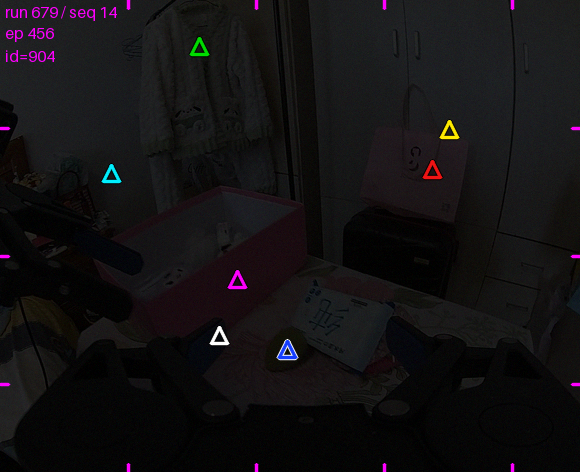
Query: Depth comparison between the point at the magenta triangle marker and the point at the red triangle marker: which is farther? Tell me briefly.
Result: The point at the red triangle marker, by depth.
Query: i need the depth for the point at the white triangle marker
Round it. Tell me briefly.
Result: About 12 cm from the camera.
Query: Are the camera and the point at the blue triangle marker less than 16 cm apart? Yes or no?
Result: no
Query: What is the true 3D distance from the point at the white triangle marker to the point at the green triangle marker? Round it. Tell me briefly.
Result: About 118 cm apart.
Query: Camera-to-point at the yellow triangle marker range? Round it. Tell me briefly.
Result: Roughly 81 cm.
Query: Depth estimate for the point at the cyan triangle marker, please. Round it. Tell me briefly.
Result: 140 cm, roughly.
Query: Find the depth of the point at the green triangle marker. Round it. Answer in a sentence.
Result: Its depth is about 95 cm.
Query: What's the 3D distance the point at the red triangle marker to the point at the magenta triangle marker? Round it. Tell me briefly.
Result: Looks like 69 cm.
